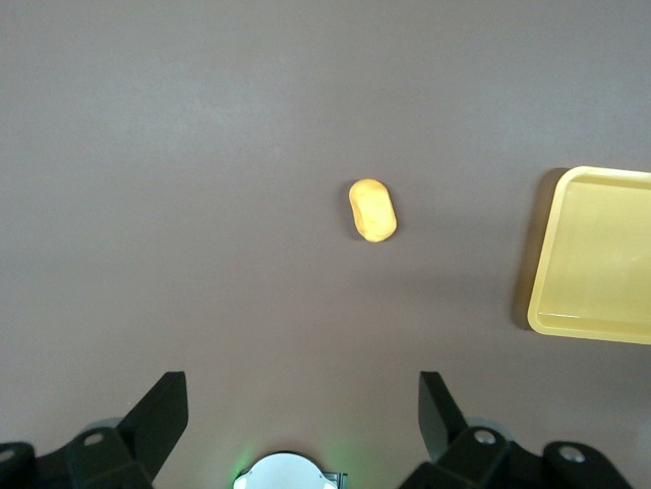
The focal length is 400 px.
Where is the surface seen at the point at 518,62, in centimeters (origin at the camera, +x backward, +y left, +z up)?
(-54.7, -26.5, 26.0)

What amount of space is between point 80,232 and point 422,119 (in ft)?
1.811

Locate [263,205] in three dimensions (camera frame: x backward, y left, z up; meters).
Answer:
(-0.599, 0.098, 0.066)

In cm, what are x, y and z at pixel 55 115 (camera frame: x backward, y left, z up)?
(-57.8, 40.4, 19.7)

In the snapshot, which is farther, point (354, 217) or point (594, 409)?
point (594, 409)

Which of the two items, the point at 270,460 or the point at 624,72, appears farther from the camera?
the point at 270,460

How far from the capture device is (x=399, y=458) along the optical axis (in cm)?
69.1

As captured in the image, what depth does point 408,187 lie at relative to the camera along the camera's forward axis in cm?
59.0

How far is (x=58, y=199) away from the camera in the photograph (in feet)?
1.985

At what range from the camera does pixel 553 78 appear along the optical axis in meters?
0.550

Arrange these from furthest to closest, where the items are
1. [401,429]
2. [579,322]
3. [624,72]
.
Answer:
[401,429] → [579,322] → [624,72]

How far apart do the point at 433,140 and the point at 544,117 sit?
0.161m

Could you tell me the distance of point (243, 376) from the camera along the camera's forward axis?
664 mm

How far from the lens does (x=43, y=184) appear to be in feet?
1.972

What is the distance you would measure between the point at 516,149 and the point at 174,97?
503 mm

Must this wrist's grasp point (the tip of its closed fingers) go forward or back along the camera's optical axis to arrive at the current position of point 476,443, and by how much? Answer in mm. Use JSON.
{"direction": "back", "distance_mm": 62}

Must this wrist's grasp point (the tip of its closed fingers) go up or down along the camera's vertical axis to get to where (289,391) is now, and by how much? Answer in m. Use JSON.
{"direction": "down", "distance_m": 0.180}

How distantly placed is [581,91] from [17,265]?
0.899 meters

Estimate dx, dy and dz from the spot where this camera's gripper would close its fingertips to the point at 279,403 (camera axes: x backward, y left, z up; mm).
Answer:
(-509, 74, -203)

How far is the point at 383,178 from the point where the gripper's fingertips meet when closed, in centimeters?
46.4

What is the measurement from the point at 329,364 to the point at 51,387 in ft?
1.593

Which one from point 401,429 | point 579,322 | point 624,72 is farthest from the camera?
point 401,429

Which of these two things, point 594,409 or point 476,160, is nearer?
point 476,160

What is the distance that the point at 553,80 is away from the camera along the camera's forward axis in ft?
1.807

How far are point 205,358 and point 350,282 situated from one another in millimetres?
274

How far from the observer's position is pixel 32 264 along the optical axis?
0.630m

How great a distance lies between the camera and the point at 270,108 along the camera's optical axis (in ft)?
1.861
